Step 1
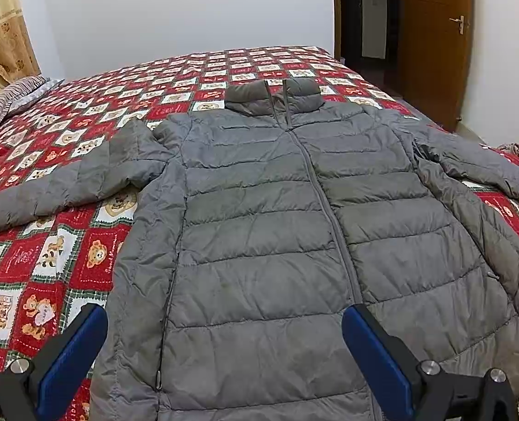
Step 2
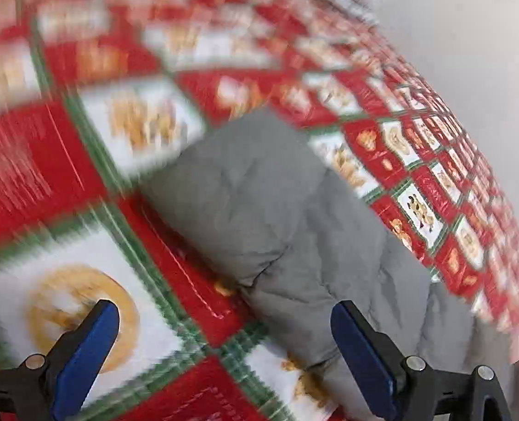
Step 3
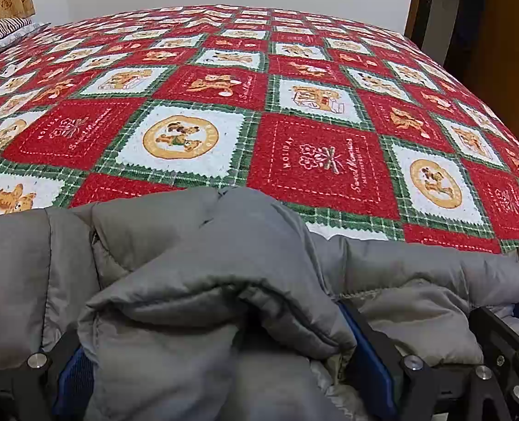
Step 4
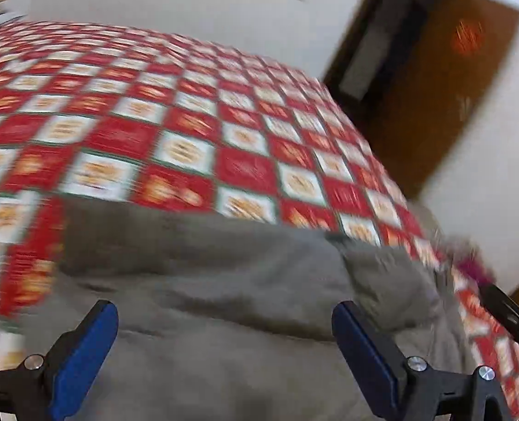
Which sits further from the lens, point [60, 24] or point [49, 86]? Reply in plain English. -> Point [60, 24] is further.
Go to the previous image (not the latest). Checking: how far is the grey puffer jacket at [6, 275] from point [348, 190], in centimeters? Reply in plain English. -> Estimated: 17.7 cm.
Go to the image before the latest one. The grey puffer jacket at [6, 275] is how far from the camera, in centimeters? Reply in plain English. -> Roughly 7.0 cm from the viewpoint.
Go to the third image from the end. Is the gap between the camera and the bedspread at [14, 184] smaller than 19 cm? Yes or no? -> Yes
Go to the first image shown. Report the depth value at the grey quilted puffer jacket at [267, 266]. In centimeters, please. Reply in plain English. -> About 26.5 cm.
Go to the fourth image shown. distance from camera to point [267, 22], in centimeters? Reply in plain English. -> It's roughly 175.0 cm from the lens.
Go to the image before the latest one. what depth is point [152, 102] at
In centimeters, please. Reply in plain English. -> The depth is 21.0 cm.
